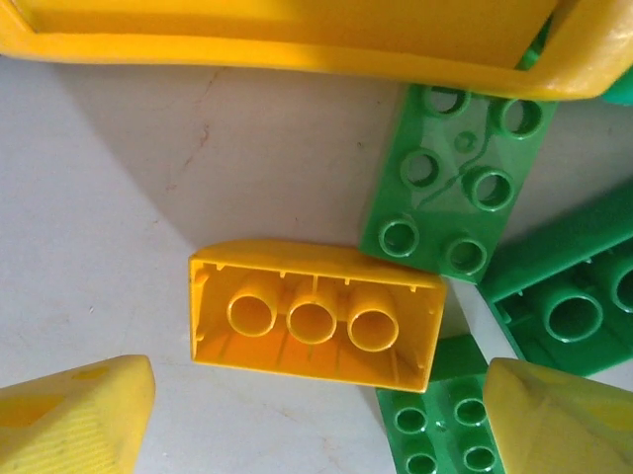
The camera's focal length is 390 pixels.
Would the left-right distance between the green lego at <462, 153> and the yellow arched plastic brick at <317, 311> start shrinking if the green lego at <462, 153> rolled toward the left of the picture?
yes
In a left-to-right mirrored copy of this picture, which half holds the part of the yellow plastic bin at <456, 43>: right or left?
left
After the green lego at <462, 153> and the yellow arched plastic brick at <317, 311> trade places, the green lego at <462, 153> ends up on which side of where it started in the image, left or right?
left
